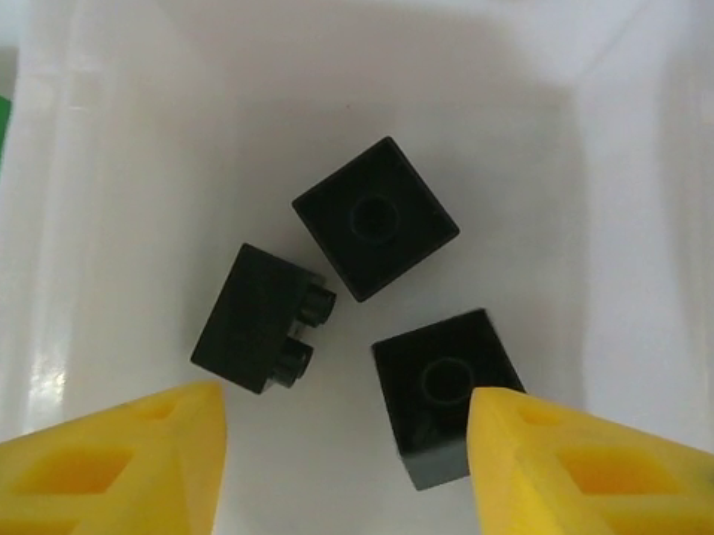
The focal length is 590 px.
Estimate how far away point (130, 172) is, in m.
0.12
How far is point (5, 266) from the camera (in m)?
0.10
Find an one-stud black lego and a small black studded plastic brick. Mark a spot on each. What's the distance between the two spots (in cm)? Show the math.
One-stud black lego: at (246, 344), depth ~ 14.4 cm
Small black studded plastic brick: at (431, 367), depth ~ 14.2 cm
Difference across the image ~ 4.5 cm
Depth difference = 14.4 - 14.2 = 0.2 cm
Distance = sqrt(difference across the image**2 + depth difference**2) = sqrt(4.5**2 + 0.2**2) = 4.5 cm
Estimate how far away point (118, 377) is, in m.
0.12
